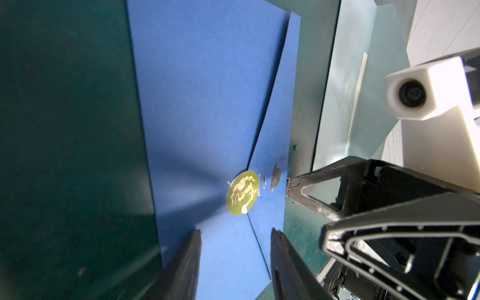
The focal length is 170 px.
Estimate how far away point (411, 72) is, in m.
0.12
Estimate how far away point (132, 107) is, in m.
0.07
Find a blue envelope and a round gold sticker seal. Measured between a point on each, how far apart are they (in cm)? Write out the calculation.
Blue envelope: pixel (215, 50), depth ≈ 8.3 cm
Round gold sticker seal: pixel (242, 194), depth ≈ 11.5 cm
Difference in the image plane ≈ 7.7 cm
Depth difference = 11.5 - 8.3 = 3.2 cm
Distance = sqrt(difference in the image plane^2 + depth difference^2) = sqrt(7.7^2 + 3.2^2) = 8.3 cm
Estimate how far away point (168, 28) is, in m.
0.07
